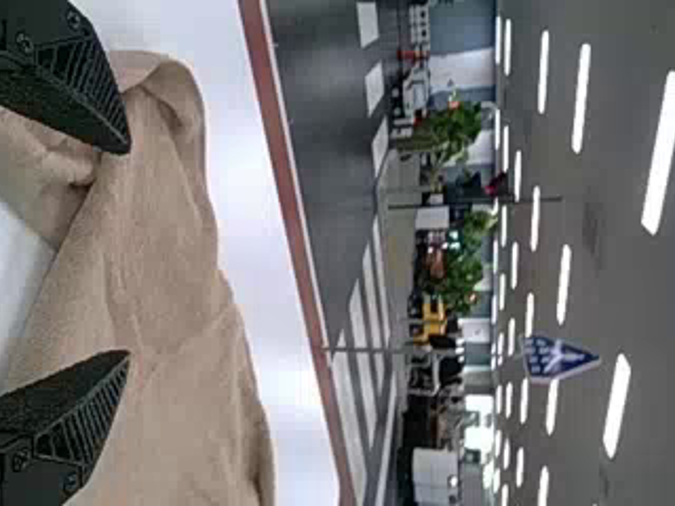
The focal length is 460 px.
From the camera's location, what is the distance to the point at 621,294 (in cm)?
487.0

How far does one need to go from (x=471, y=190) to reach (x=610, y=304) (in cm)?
246.6

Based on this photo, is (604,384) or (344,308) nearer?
(344,308)

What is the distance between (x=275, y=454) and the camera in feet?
2.056

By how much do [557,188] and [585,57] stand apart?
216.8 cm

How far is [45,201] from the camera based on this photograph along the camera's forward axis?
0.265 meters

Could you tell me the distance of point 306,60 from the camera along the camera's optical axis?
12.123 ft

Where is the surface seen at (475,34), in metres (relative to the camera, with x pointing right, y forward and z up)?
(3.884, 13.154, 6.189)

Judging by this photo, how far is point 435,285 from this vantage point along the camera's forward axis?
10.981 m

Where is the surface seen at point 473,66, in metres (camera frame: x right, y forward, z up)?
(3.885, 13.386, 5.379)

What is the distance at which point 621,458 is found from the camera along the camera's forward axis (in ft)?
16.725

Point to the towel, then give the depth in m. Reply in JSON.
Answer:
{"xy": [163, 243], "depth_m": 0.365}

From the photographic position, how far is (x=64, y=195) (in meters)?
0.281

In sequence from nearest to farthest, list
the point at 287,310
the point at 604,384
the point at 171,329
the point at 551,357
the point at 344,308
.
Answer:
1. the point at 171,329
2. the point at 287,310
3. the point at 551,357
4. the point at 344,308
5. the point at 604,384

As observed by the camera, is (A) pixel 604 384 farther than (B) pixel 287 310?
Yes

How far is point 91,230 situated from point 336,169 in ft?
14.411

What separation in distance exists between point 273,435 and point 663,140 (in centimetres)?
429.8

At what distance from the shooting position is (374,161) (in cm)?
683.8
